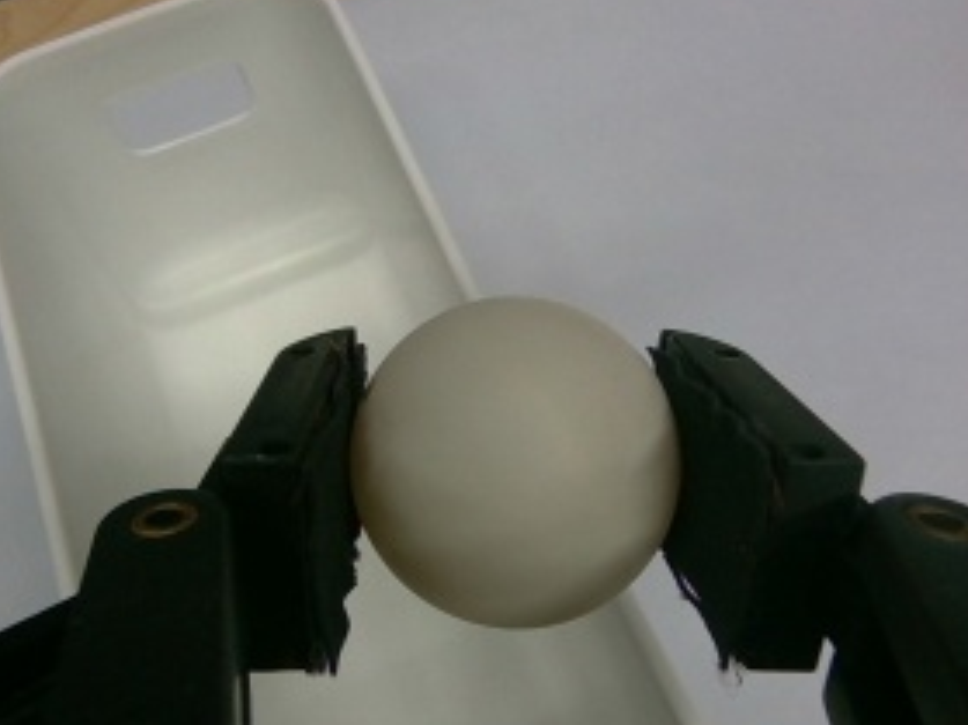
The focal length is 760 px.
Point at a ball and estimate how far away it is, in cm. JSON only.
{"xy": [515, 463], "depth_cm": 8.4}
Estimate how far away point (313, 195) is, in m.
0.26
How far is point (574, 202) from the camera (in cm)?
27.3
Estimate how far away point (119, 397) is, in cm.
21.5
